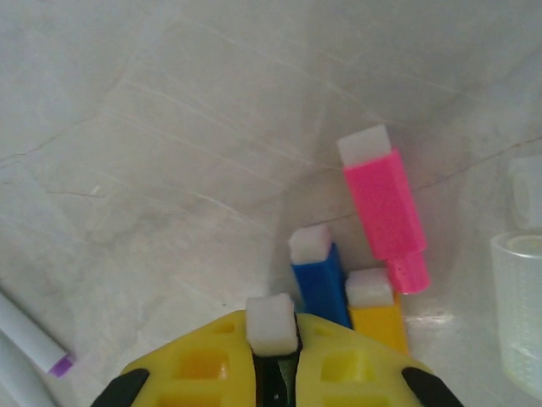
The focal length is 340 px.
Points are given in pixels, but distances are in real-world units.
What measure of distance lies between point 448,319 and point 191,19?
0.106 metres

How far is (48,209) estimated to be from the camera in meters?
0.128

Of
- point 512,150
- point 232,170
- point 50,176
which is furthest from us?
point 50,176

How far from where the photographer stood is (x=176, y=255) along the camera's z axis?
0.376 feet

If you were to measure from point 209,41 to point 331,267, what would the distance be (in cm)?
6.7

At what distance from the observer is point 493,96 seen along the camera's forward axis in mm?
74

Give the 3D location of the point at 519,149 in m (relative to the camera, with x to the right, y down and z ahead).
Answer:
(0.055, -0.012, 0.075)

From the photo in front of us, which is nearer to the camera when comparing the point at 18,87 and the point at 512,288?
the point at 512,288

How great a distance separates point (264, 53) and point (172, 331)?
0.101m

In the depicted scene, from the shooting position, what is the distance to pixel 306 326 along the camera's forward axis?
8.1 cm

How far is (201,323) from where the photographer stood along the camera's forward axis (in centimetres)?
12.0

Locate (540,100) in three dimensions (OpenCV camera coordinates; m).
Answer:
(0.057, -0.022, 0.071)

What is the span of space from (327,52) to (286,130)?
0.021 meters

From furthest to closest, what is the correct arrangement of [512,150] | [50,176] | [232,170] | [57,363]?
[57,363] > [50,176] > [232,170] > [512,150]

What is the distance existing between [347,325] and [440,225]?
35 mm

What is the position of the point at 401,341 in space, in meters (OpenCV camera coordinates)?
(0.034, 0.036, 0.088)

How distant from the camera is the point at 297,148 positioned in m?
0.091

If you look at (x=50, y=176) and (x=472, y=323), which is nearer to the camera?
(x=472, y=323)

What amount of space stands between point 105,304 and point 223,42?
10.7 cm

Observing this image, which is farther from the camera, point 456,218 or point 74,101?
point 74,101

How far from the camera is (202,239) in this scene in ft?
0.359

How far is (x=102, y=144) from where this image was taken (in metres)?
0.110

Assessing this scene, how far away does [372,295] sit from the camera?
87 mm
